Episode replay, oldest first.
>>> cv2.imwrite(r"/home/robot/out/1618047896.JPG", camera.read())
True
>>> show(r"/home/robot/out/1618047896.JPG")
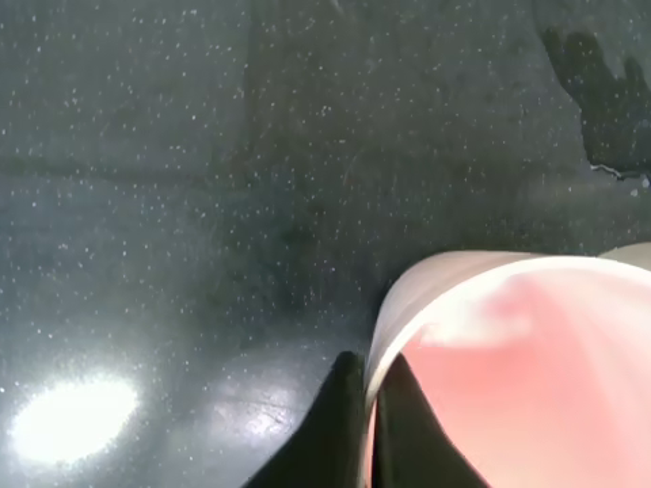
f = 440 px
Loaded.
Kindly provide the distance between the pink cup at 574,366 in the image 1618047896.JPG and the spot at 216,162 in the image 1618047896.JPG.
Around 0.132 m.

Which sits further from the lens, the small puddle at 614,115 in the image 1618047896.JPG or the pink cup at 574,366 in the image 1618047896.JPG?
Looks like the small puddle.

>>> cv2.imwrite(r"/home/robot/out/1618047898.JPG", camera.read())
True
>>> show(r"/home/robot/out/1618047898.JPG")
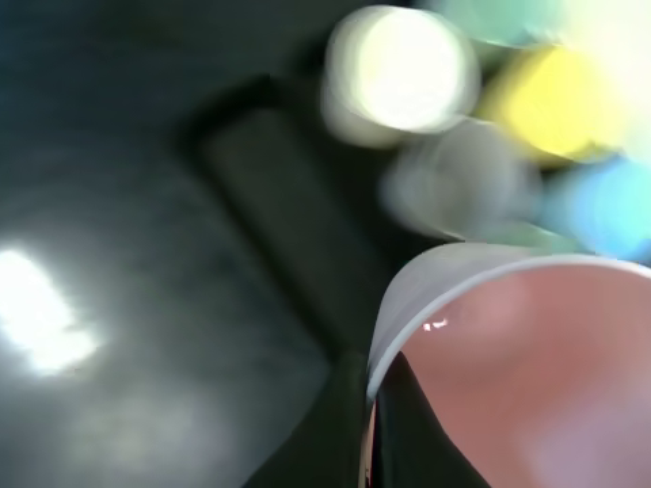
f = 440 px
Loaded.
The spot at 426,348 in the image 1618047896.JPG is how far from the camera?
0.155 m, roughly.

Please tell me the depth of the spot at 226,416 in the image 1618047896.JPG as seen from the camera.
0.155 m.

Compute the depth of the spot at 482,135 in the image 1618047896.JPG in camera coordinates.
Depth: 0.171 m.

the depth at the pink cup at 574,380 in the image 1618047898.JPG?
It's about 0.126 m away.

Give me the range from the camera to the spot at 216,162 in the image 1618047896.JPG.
The camera is 0.151 m from the spot at 216,162 in the image 1618047896.JPG.

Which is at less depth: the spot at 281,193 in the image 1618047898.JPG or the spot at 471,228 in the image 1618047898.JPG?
That's the spot at 471,228 in the image 1618047898.JPG.

